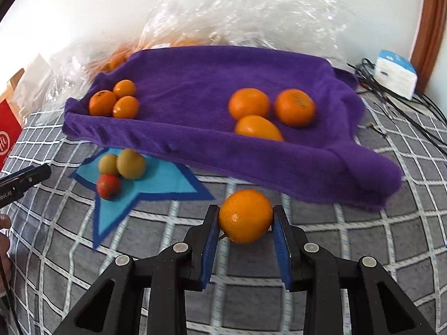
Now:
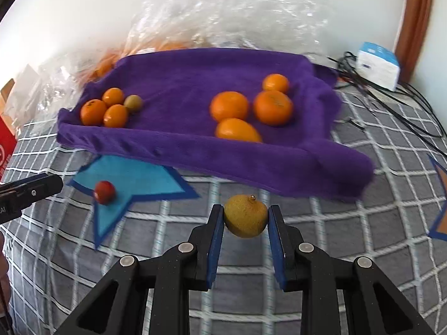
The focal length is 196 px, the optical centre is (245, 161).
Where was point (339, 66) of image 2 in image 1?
[357, 73]
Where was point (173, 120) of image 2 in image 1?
[187, 116]
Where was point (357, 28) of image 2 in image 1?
[374, 35]
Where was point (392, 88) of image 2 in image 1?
[409, 97]
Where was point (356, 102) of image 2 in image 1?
[376, 108]
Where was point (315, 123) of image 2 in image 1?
[340, 126]
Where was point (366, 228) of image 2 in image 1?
[389, 238]
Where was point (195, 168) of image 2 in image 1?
[210, 167]
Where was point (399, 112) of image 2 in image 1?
[416, 121]
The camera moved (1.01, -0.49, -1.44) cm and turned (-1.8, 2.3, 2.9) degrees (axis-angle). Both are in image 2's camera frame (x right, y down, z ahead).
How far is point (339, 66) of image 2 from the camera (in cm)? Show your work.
Same point in image 1: (357, 73)
Lens distortion: too large to triangulate
Estimated depth ≈ 33.3 cm
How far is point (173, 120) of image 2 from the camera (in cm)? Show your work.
Same point in image 1: (187, 116)
Lens distortion: too large to triangulate
Estimated depth ≈ 21.6 cm
